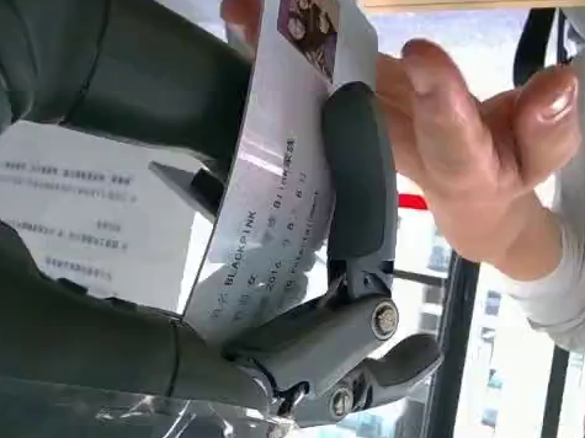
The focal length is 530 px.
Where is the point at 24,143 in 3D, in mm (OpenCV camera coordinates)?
(-1715, -491, 3606)

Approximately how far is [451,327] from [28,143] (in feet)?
9.567

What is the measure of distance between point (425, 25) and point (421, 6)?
5.812 feet

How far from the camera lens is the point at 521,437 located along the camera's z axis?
9.582 feet

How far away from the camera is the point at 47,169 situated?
3474mm

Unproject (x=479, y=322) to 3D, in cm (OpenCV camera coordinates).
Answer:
(114.2, 63.3, 314.7)

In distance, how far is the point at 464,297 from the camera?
10.411 feet

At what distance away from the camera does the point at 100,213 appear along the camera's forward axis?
3227mm

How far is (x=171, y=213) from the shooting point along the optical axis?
9.767 ft

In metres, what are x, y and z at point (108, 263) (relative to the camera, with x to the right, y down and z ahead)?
(-1.031, 0.255, 3.153)

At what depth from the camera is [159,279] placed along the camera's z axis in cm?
297.3

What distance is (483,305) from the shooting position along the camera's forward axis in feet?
10.318

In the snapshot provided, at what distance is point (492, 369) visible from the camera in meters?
3.075

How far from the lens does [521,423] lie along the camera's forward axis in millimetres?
2935
